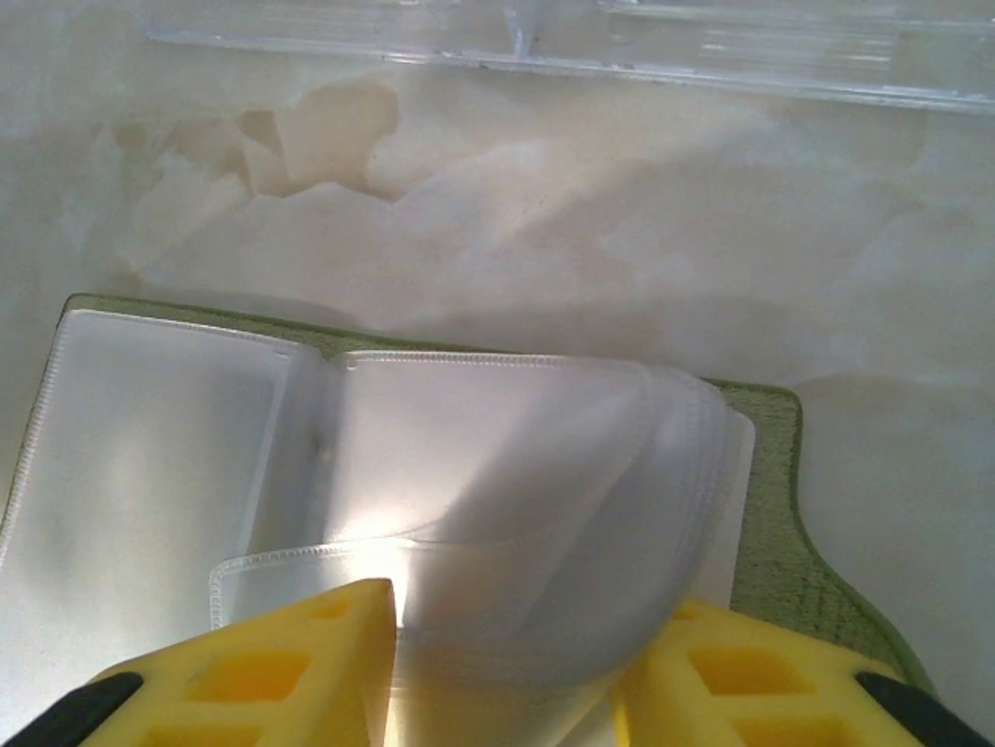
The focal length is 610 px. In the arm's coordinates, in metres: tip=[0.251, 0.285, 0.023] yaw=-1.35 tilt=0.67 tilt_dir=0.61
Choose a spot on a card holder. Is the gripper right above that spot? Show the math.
Card holder: at (389, 466)
Where the gripper would land: (502, 611)
Gap right in the picture ≈ -0.022 m
Gap up in the picture ≈ 0.022 m
Picture right, in the arm's axes = (cos(yaw), sin(yaw)) = (cos(-1.35), sin(-1.35)) = (0.219, -0.976)
Picture up, in the arm's axes = (-sin(yaw), cos(yaw)) = (0.976, 0.219)
Move = gap right × picture right + gap up × picture up = -0.022 × (0.219, -0.976) + 0.022 × (0.976, 0.219) = (0.017, 0.026) m
New position = tip + move = (0.251, 0.285) + (0.017, 0.026) = (0.268, 0.311) m
Distance to move = √(0.017² + 0.026²) = 0.031 m
Lined up (within 0.02 m)? 0.031 ≥ 0.02, so no
